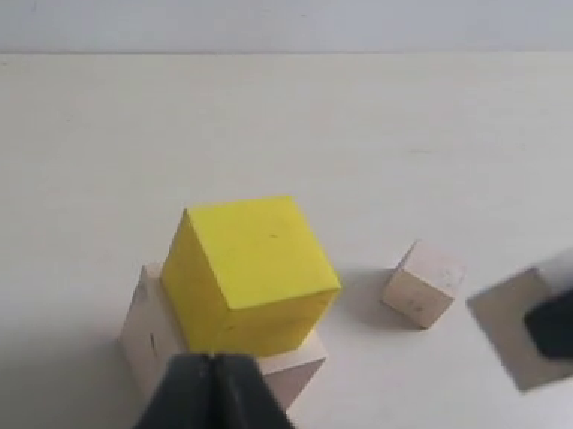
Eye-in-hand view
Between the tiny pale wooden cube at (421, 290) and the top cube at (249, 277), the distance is 22 centimetres.
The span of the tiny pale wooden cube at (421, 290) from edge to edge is 4 centimetres.
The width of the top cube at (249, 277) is 9 centimetres.
